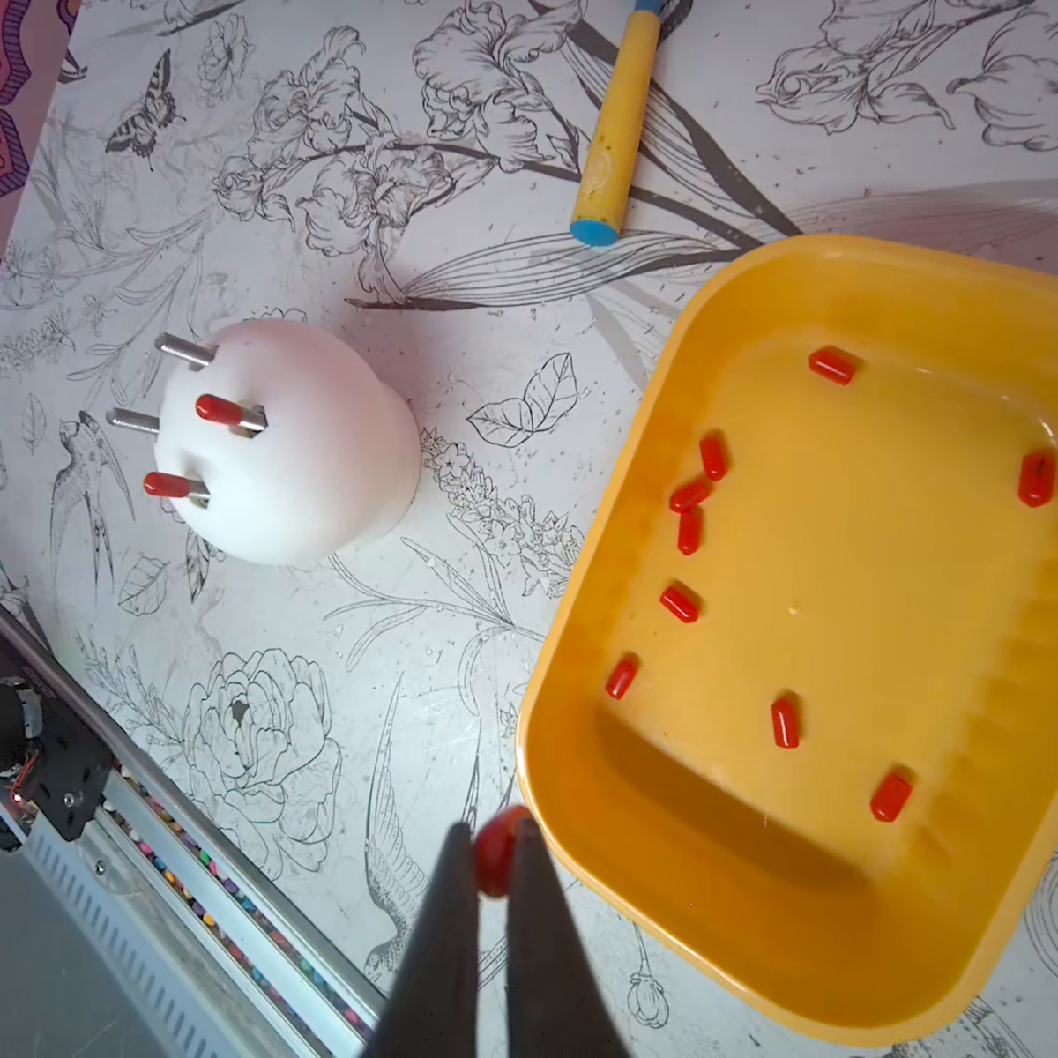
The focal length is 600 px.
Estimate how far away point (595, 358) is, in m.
0.31
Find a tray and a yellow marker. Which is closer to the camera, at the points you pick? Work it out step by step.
Tray: pixel (955, 619), depth ≈ 24.2 cm
Yellow marker: pixel (607, 174), depth ≈ 29.1 cm
Depths: 24.2 < 29.1
Closer: tray
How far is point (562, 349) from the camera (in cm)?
32.0
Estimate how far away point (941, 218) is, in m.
0.26
